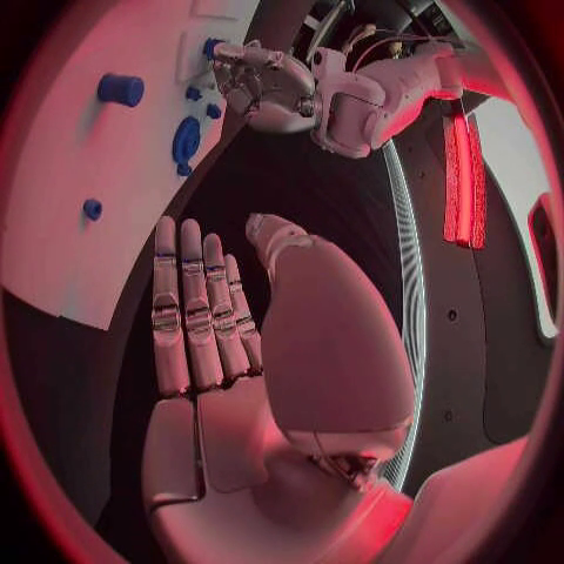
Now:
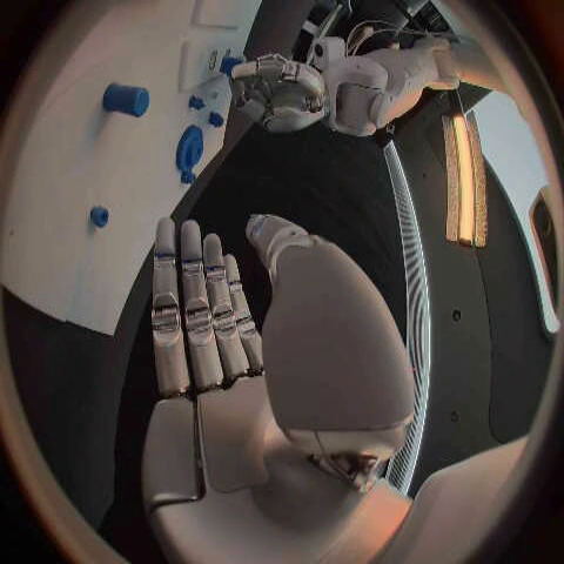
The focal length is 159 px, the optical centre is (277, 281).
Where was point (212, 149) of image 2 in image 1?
[209, 142]
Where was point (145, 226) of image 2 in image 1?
[139, 219]
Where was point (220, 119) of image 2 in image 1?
[218, 111]
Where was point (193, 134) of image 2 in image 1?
[190, 126]
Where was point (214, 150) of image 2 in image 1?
[211, 143]
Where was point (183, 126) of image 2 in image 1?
[180, 117]
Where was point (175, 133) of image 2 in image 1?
[171, 124]
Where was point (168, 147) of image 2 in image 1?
[164, 139]
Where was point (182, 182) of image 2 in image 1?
[178, 175]
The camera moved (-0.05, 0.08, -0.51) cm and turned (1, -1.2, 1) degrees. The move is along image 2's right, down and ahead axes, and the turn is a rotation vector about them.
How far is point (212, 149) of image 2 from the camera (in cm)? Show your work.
In image 1: (209, 142)
Lens distortion: too large to triangulate
Depth ~ 28.9 cm
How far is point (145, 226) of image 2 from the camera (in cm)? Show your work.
In image 1: (139, 219)
Lens distortion: too large to triangulate
Depth ~ 17.3 cm
